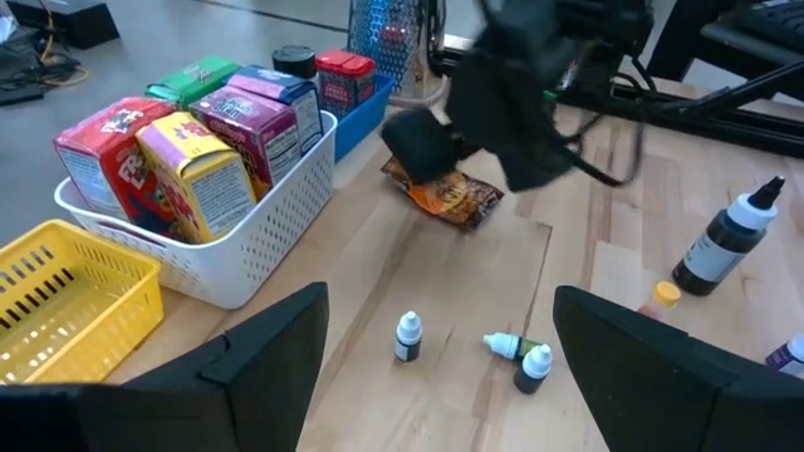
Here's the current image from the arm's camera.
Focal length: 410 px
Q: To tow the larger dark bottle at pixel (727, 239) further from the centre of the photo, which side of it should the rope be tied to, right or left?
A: Right
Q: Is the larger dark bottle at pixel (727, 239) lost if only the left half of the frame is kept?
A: Yes
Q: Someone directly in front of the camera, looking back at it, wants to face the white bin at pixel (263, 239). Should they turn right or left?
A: Right
